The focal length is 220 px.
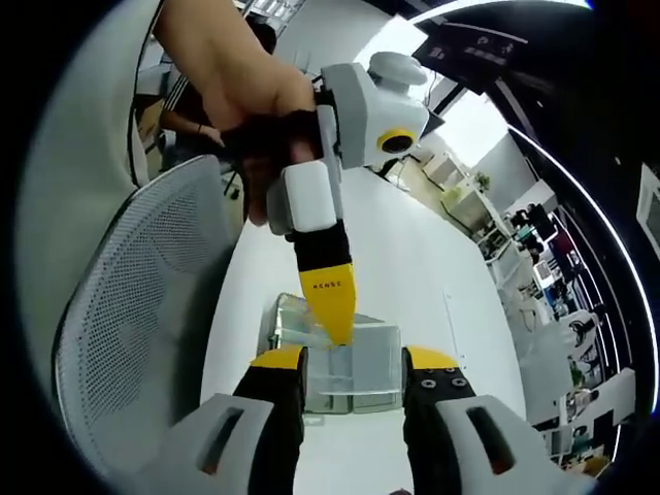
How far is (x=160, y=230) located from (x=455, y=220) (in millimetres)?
4519

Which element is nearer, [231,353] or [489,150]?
[231,353]

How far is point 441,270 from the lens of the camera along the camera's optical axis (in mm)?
698

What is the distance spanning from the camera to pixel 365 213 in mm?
619

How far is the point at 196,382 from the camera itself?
19.6 cm

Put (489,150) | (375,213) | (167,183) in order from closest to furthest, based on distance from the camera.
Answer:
(167,183) → (375,213) → (489,150)

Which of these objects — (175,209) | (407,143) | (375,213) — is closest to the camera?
(407,143)

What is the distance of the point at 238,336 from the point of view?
10.18 inches

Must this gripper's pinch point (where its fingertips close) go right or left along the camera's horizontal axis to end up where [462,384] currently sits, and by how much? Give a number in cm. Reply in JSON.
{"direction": "right", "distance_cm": 3.3}

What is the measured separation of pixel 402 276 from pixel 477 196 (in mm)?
3965

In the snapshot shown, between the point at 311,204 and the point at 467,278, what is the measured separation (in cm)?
89.1

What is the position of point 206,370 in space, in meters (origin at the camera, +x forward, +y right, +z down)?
(0.204, -0.180, 0.154)

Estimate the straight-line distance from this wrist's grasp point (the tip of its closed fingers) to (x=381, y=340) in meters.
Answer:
0.011

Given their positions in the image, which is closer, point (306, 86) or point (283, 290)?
point (306, 86)

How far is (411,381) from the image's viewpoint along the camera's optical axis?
0.240 feet

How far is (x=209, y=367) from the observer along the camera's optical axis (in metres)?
0.209

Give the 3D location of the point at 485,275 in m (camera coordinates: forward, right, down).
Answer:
(0.981, 0.729, 0.134)

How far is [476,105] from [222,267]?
18.369 feet

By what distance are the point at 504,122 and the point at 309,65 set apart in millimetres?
4591

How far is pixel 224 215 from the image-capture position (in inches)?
11.39

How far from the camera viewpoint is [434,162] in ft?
14.670

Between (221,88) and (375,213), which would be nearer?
(221,88)

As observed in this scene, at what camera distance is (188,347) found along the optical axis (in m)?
0.212

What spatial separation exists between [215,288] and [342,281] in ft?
0.926

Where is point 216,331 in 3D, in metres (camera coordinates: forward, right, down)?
(0.243, -0.179, 0.111)

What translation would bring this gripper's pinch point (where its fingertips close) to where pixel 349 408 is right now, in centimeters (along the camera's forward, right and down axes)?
(10.9, -0.9, 15.8)

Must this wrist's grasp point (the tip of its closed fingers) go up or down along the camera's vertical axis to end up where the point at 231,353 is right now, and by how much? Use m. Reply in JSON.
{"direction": "down", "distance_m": 0.083}
